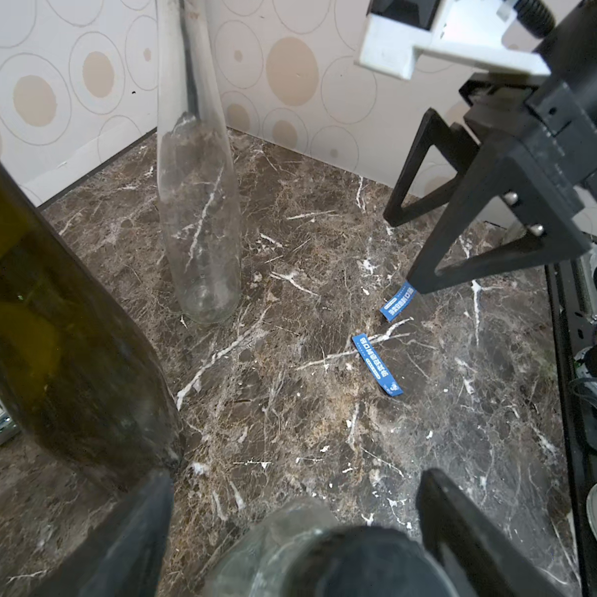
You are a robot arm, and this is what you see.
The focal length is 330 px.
the corked green bottle near (63,353) approach depth from fingertips:
5 centimetres.
the black cap near (362,560) left-right relation to gripper:
Right.
gripper lateral delta to the corked green bottle near (63,353):
Left: 9 centimetres.
depth of the black cap near (362,560):
5 centimetres.
